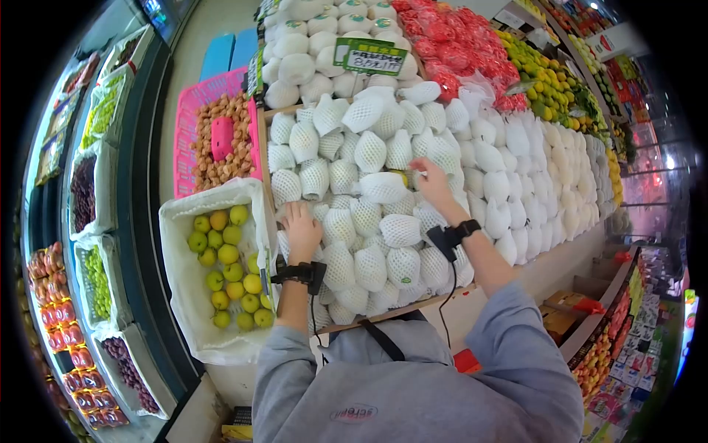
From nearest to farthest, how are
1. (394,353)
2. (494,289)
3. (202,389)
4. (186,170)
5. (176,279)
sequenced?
(494,289) < (394,353) < (176,279) < (186,170) < (202,389)

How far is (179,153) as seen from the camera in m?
0.47

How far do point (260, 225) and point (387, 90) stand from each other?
45.8 cm

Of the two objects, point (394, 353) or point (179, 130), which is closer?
point (394, 353)

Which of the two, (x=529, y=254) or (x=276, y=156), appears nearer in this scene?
(x=276, y=156)

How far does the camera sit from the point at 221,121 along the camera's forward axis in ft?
1.75

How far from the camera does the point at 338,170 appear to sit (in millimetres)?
557

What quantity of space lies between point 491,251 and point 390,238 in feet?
0.73

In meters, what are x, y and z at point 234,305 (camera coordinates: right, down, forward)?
(-0.423, 0.227, 0.662)

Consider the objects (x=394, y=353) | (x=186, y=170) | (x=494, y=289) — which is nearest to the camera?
(x=494, y=289)

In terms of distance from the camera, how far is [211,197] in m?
0.47

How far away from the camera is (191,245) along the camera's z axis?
0.54 metres

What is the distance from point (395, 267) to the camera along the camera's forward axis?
0.50 m

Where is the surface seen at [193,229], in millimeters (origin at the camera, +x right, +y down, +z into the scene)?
(-519, -28, 573)

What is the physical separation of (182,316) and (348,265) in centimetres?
47.1

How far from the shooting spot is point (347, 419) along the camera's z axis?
206mm

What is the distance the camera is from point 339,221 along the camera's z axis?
1.682 ft

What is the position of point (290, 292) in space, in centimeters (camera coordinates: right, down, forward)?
(-12.1, 9.5, 38.0)

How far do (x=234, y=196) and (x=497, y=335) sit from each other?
0.61 m

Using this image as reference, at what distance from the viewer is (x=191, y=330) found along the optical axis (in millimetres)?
450

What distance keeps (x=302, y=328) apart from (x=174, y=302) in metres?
0.39

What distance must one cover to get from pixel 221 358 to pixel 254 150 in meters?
0.56

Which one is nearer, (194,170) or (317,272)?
(317,272)
